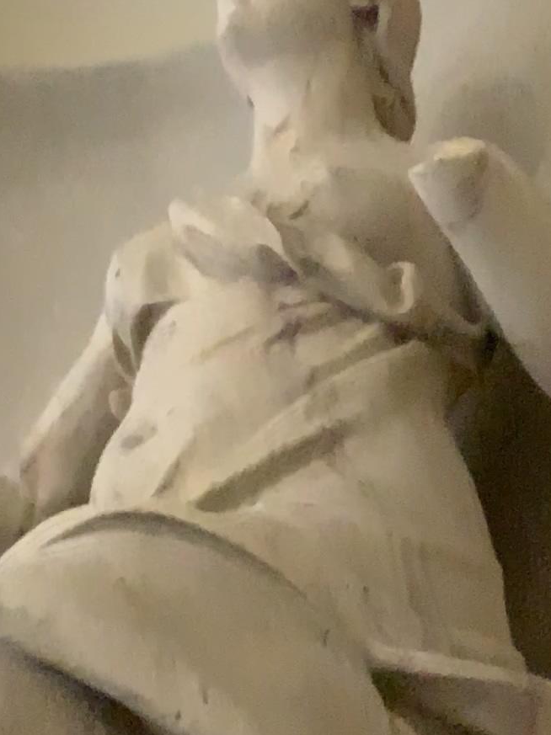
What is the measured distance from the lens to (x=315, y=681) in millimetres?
1306

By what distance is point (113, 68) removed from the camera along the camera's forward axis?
402cm

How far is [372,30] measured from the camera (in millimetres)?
2657

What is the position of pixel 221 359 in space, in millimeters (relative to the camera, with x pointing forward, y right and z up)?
(1987, -78, 11)

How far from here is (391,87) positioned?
268 centimetres

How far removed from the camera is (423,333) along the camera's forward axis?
211cm

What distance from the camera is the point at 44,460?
246 centimetres

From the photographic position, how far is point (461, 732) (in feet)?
4.58

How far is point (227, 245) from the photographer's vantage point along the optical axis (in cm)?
214

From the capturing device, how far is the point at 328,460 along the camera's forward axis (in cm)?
178
